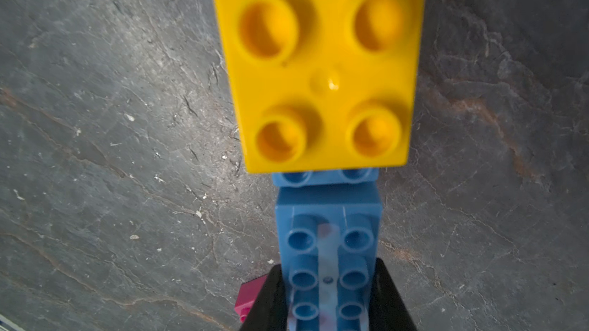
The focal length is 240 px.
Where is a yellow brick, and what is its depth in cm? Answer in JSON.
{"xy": [321, 25], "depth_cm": 3.9}
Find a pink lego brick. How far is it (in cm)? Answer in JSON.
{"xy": [250, 288], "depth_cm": 18.8}
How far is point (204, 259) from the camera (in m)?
0.186
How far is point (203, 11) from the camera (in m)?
0.122
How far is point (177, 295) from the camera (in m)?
0.200
